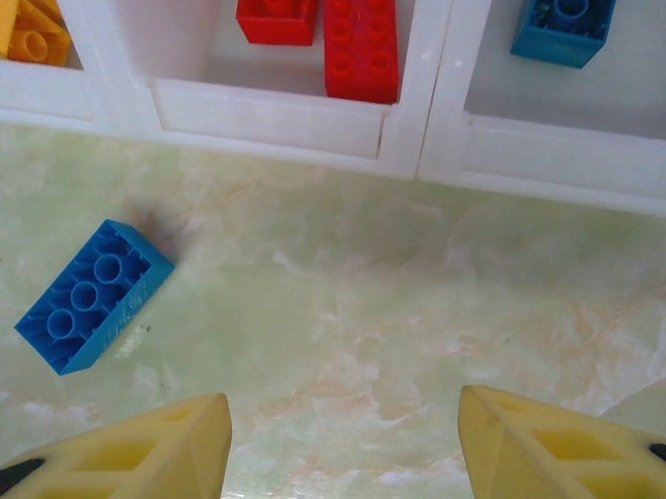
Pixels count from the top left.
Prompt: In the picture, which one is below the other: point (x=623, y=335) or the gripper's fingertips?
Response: The gripper's fingertips

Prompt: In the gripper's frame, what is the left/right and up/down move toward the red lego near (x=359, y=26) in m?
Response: 0.008 m to the right / 0.087 m up

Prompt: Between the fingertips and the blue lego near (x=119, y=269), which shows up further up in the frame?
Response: The blue lego near (x=119, y=269)

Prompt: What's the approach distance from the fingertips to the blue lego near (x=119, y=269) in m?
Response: 0.095 m

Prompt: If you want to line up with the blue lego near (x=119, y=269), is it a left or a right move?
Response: Left

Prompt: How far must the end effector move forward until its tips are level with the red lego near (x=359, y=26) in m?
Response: 0.129 m

